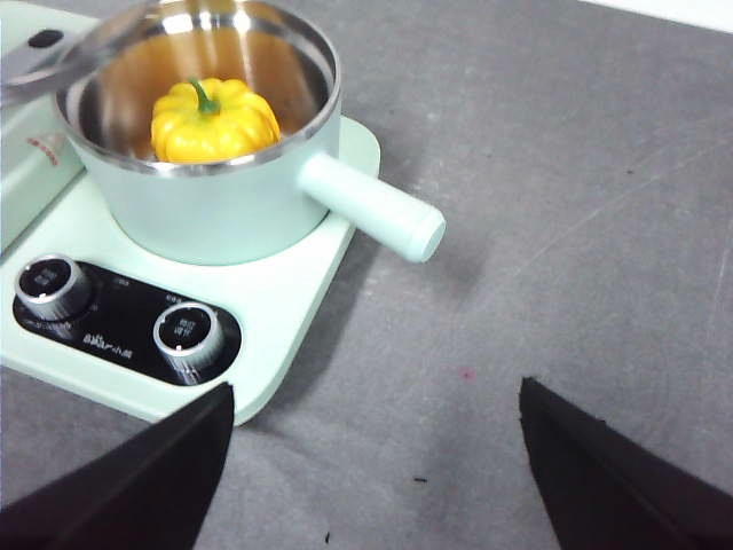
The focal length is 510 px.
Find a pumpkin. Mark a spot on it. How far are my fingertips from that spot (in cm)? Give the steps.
Where the fingertips would meet: pixel (379, 397), depth ~ 12.3 cm
Pumpkin: pixel (215, 118), depth ~ 32.3 cm
Ahead = object depth - fingertip depth = 32.3 - 12.3 = 20.0 cm
Right of the fingertips ~ -10.1 cm
Down from the fingertips ~ -12.6 cm
Distance = sqrt(ahead**2 + right**2 + down**2) = sqrt(20.0**2 + (-10.1)**2 + (-12.6)**2) = 25.7 cm
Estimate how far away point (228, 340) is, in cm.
29.0
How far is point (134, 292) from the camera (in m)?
0.306
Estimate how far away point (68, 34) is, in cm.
32.9
